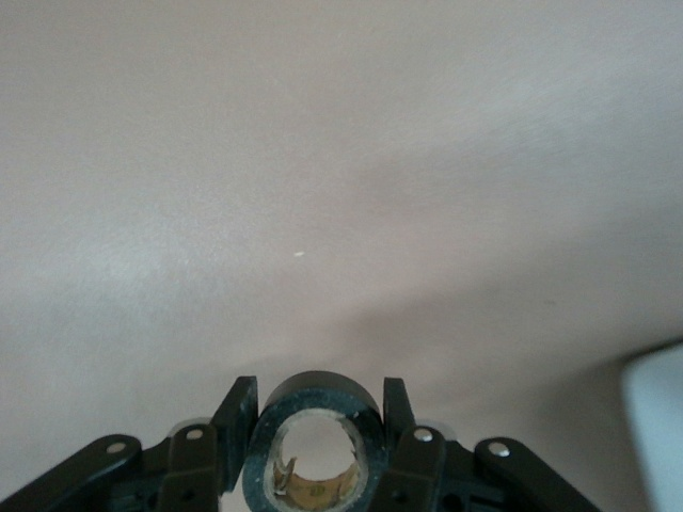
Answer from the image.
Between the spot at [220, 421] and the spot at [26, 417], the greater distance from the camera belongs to the spot at [26, 417].
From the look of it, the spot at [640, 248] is 20 cm from the camera.
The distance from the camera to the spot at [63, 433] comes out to 22 cm.
